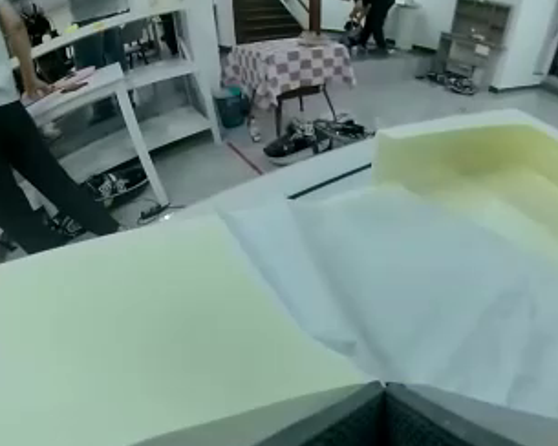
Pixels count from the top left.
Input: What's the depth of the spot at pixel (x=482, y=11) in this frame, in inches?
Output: ~104.1 inches.
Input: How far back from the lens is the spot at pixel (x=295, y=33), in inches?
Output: ~168.7 inches.
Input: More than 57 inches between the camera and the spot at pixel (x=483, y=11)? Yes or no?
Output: Yes.
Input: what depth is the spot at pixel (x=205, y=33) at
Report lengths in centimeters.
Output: ~197.0 centimeters.
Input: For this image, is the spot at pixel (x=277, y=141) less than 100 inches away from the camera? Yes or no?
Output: Yes.
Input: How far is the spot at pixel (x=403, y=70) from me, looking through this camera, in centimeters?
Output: ~331.3 centimeters.
